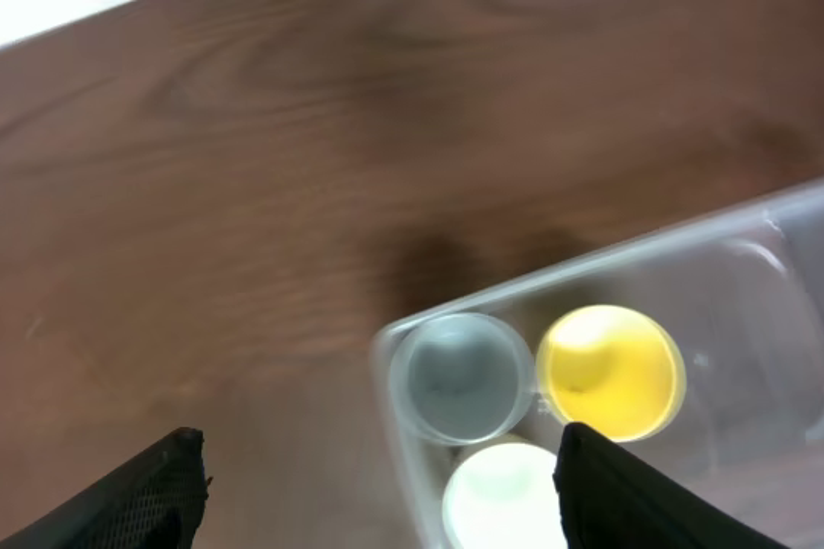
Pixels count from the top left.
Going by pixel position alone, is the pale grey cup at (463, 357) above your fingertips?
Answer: Yes.
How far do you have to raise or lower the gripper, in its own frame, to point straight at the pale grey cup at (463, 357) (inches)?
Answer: The gripper's vertical error to the pale grey cup at (463, 357), expressed in its own frame, is 4.3 in down.
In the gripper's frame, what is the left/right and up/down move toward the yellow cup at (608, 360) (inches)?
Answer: To line the gripper up with the yellow cup at (608, 360) in its own frame, it should move 5.7 in right and 4.2 in down.
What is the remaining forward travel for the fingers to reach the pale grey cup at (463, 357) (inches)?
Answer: Along the gripper's pointing direction, the pale grey cup at (463, 357) lies ahead of the fingertips by 7.3 in.
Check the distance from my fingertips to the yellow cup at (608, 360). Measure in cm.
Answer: Right now, the yellow cup at (608, 360) is 25.3 cm from the gripper tips.
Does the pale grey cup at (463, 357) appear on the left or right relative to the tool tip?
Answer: To bring the tool in line with the pale grey cup at (463, 357), nudge it right.
